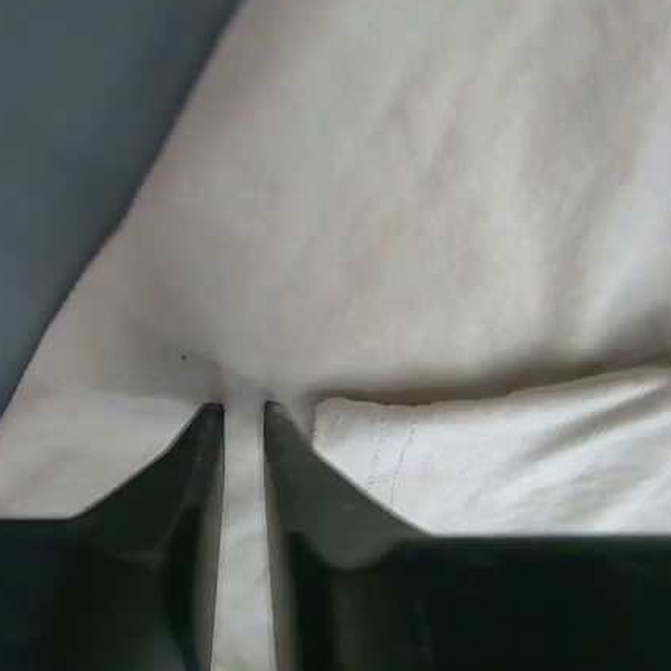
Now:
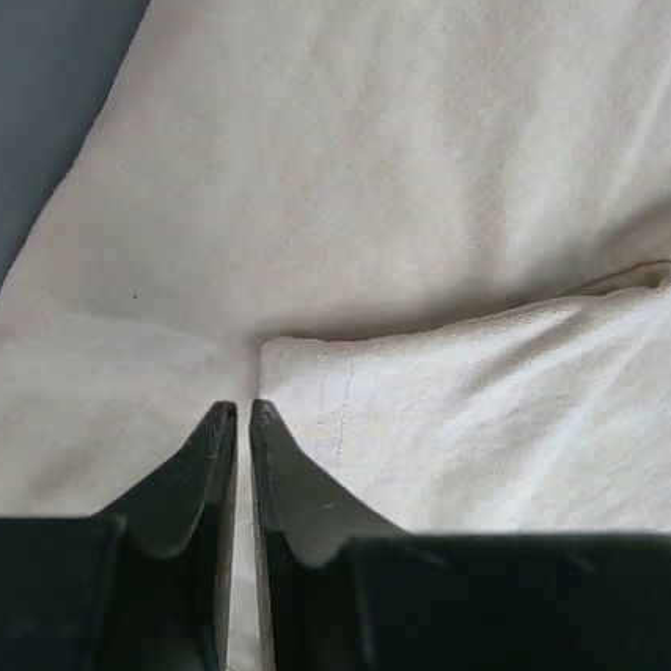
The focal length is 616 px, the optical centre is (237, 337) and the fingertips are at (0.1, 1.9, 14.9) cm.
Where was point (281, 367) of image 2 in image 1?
[335, 430]
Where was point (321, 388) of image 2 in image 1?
[375, 452]
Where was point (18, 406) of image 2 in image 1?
[54, 459]
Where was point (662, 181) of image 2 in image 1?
out of view
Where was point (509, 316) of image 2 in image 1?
[583, 386]
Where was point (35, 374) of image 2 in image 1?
[73, 429]
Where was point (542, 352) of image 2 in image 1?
[617, 425]
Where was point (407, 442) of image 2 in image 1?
[461, 503]
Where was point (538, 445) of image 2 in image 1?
[604, 514]
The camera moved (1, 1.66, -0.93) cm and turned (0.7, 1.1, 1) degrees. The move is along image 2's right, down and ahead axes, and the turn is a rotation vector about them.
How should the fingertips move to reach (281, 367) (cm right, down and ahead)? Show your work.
Match in image 1: (335, 430)
Lens distortion: small
Without the rotation = (335, 430) rotated by (-0.7, -1.1, -1) degrees = (325, 436)
Shift in y = 436 - 367 = 69 px
Pixels from centre = 436 - 337 = 99 px
Depth = (focal length * move down - pixels from centre * move ahead) / shift = (616 * 1.66 - 99 * (-0.93)) / 69 = (1022.56 - (-92.07)) / 69 = 1114.63 / 69 = 16.2 cm
Right of the camera = (x - centre x) * depth / focal length = (281 - 237) * 16.2 / 616 = 1.2 cm
Down from the camera = (y - centre y) * depth / focal length = (367 - 337) * 16.2 / 616 = 0.8 cm
From the fingertips = (right, down, depth) - fingertips = (1.2, 0.8, 16.2) - (0.1, 1.9, 14.9) = (1.1, -1.1, 1.3) cm
Between the fingers? no
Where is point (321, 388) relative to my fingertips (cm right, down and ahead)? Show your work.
Match in image 1: (375, 452)
Lens distortion: small
Without the rotation = (375, 452) rotated by (-0.7, -1.1, -1) degrees = (365, 457)
Shift in y = 457 - 388 = 69 px
Pixels from centre = 457 - 337 = 120 px
Depth = (focal length * move down - pixels from centre * move ahead) / shift = (616 * 1.66 - 120 * (-0.93)) / 69 = (1022.56 - (-111.6)) / 69 = 1134.16 / 69 = 16.4 cm
Right of the camera = (x - centre x) * depth / focal length = (321 - 237) * 16.4 / 616 = 2.2 cm
Down from the camera = (y - centre y) * depth / focal length = (388 - 337) * 16.4 / 616 = 1.4 cm
From the fingertips = (right, down, depth) - fingertips = (2.2, 1.4, 16.4) - (0.1, 1.9, 14.9) = (2.1, -0.5, 1.5) cm
Between the fingers? maybe
